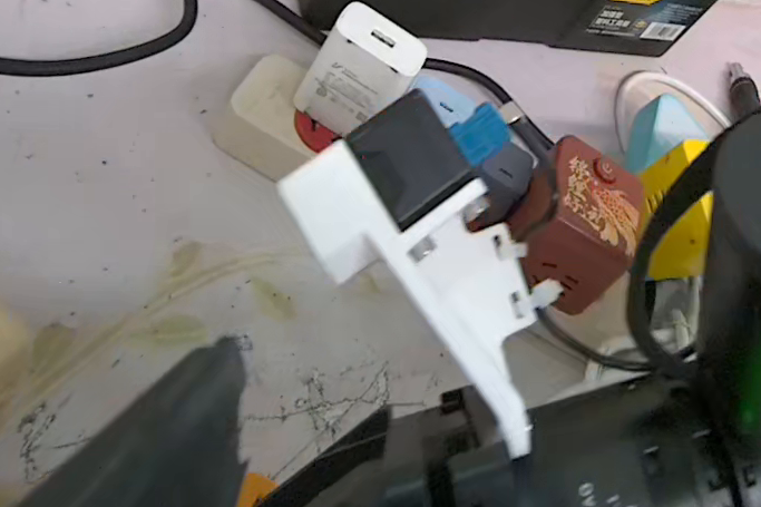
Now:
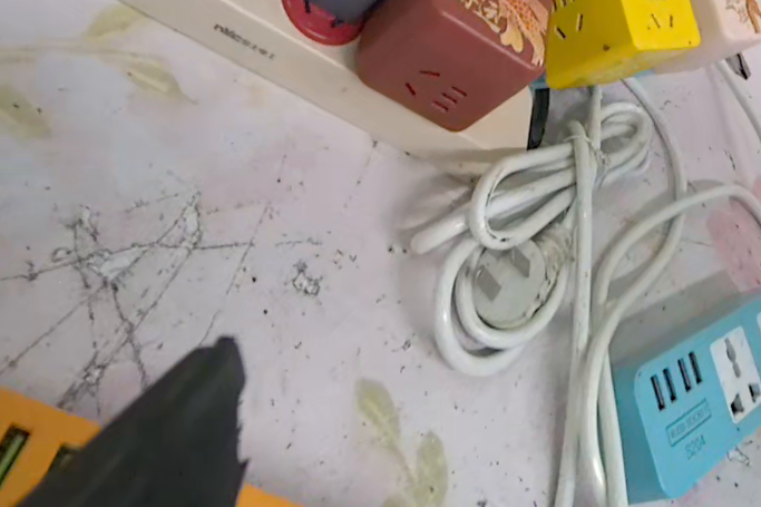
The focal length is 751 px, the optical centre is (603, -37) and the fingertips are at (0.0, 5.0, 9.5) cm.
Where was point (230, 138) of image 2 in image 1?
[408, 321]
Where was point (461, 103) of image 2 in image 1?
[574, 290]
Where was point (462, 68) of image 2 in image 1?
[574, 260]
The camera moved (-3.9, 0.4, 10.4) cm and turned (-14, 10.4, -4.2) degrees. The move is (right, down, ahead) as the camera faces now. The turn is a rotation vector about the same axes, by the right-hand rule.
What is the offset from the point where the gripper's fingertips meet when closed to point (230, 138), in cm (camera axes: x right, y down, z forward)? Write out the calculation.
In image 1: (408, 321)
Lens distortion: small, but non-square pixels can throw off triangulation
Depth ≈ 28.6 cm
Right of the camera ≈ -14.2 cm
Down from the camera ≈ 6.3 cm
From the fingertips = (right, down, depth) - fingertips = (-14.2, 6.3, 28.6) - (0.0, 5.0, 9.5) = (-14.2, 1.3, 19.1) cm
Between the fingers? no
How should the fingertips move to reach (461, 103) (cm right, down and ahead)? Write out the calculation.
In image 1: (574, 290)
Lens distortion: small
Without the rotation = (574, 290) rotated by (14, -10.4, 4.2) degrees = (425, 87)
Disparity in x = 425 - 461 = -36 px
Pixels from centre = 425 - 603 = -178 px
Depth = (focal length × move right - pixels from centre × move ahead) / disparity = (751 × (-3.9) - (-178) × 10.4) / (-36) = (-2928.9 - (-1851.2)) / (-36) = -1077.7 / (-36) = 29.9 cm
Right of the camera ≈ -5.7 cm
Down from the camera ≈ 5.2 cm
From the fingertips = (right, down, depth) - fingertips = (-5.7, 5.2, 29.9) - (0.0, 5.0, 9.5) = (-5.7, 0.2, 20.4) cm
Between the fingers? no
